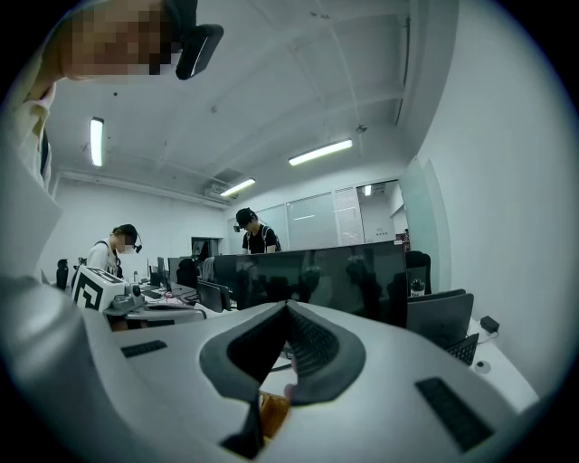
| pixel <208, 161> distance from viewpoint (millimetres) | 2847 |
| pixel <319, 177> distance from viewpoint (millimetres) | 2956 |
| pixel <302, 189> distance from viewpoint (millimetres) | 3140 |
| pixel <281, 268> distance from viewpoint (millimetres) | 466 |
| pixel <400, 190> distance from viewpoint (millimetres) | 2228 |
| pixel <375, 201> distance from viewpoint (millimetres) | 2570 |
